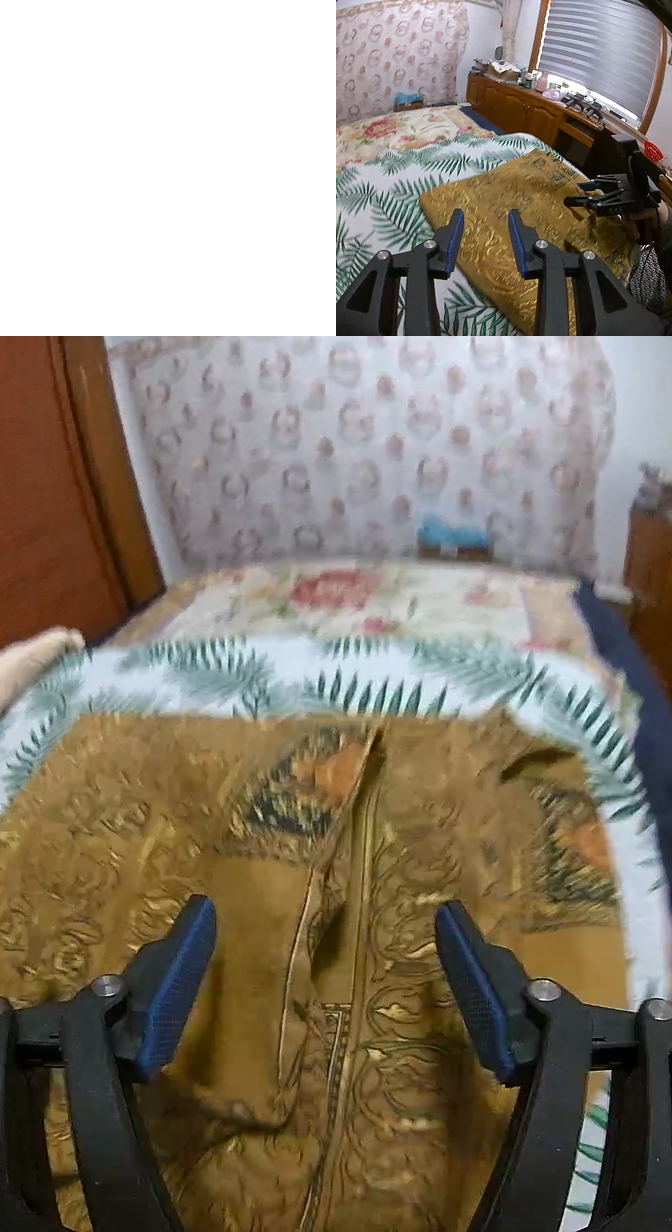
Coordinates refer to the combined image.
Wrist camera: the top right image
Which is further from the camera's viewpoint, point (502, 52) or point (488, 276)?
point (502, 52)

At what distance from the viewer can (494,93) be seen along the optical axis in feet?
5.762

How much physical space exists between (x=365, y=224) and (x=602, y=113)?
5.625ft

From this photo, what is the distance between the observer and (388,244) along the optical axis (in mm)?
163

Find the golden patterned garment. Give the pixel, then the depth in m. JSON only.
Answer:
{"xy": [514, 202], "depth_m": 0.268}

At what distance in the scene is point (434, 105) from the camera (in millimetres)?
1813

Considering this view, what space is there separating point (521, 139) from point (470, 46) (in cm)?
206.1

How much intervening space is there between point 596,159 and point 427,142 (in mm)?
960

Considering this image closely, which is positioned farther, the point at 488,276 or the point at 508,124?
the point at 508,124

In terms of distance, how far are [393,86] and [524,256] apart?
2.105m

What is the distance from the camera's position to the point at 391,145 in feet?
2.497

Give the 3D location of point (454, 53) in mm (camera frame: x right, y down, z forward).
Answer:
(-593, -1489, 1622)

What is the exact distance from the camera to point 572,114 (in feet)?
3.860

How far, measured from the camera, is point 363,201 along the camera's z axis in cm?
19.7

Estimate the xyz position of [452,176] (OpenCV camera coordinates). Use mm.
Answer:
(-100, 17, 302)

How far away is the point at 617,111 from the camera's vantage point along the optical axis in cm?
123.0

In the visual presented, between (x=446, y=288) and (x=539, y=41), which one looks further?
(x=539, y=41)

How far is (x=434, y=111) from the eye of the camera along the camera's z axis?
1259mm

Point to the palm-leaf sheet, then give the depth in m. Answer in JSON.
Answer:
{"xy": [383, 196], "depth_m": 0.220}
